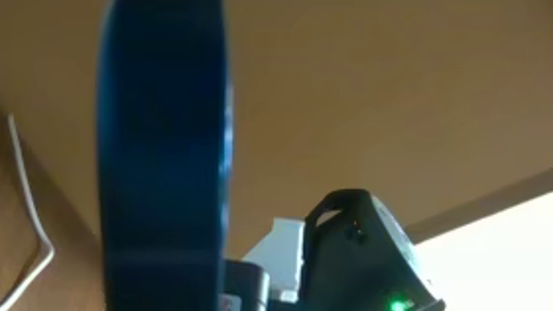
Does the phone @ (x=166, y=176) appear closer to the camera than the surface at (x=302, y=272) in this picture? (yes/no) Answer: yes
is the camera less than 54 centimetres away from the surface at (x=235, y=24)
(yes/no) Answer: no
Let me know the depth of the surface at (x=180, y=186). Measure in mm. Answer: 51 millimetres
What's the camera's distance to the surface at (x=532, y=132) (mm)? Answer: 964 millimetres
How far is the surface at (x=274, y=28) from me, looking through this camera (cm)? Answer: 89.6 centimetres
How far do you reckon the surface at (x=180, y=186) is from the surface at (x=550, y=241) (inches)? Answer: 102.7 inches
